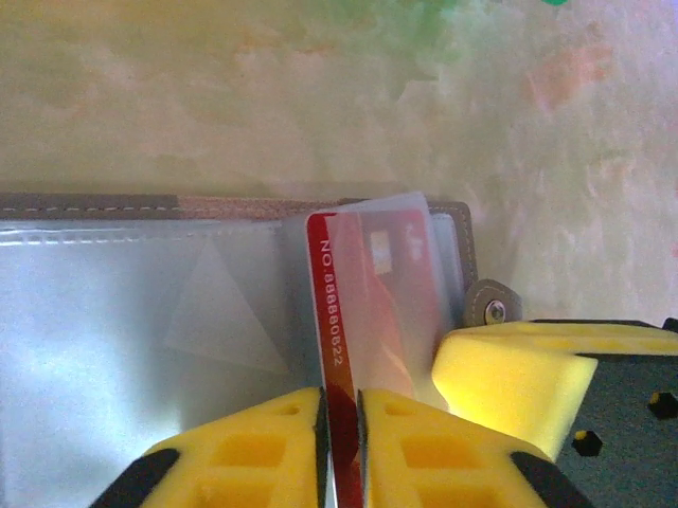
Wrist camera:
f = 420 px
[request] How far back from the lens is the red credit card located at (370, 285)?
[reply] 10.4 cm
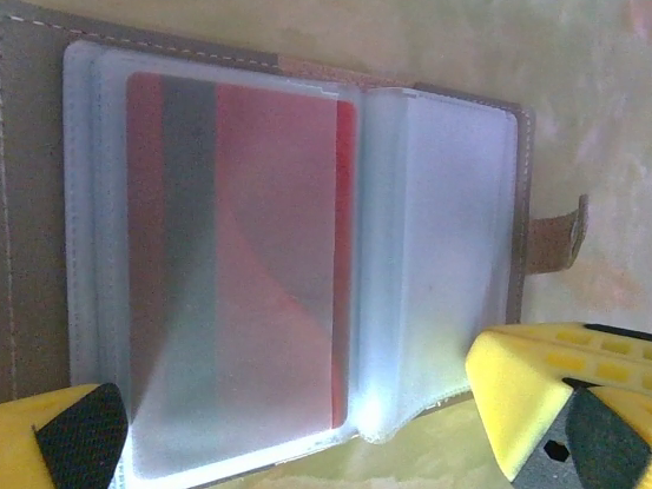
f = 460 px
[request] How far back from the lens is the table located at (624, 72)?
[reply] 20.8 cm
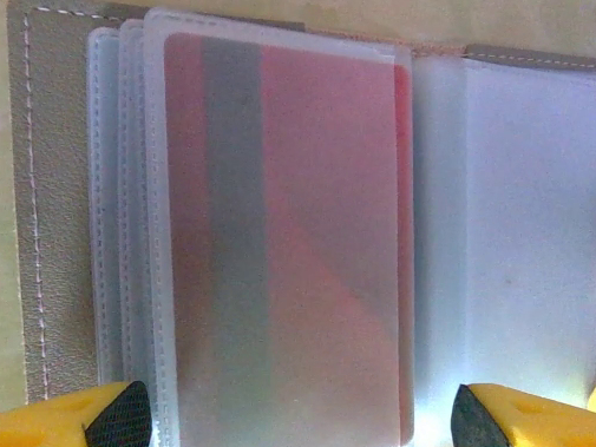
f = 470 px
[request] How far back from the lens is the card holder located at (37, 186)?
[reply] 8.8 cm
